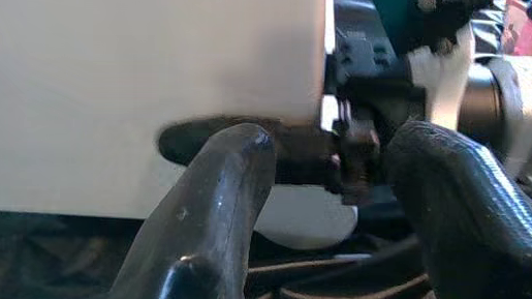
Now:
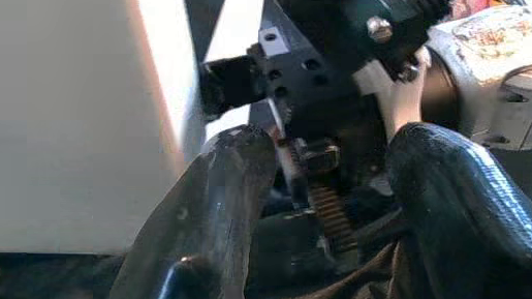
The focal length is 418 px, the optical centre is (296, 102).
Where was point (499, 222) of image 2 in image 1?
on the gripper
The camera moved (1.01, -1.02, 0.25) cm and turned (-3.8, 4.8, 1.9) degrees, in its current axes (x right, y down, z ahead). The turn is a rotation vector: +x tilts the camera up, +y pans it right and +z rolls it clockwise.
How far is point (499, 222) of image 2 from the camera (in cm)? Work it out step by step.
Same point in image 1: it moves with the camera, so can't triangulate
Estimated depth ≈ 6.1 cm
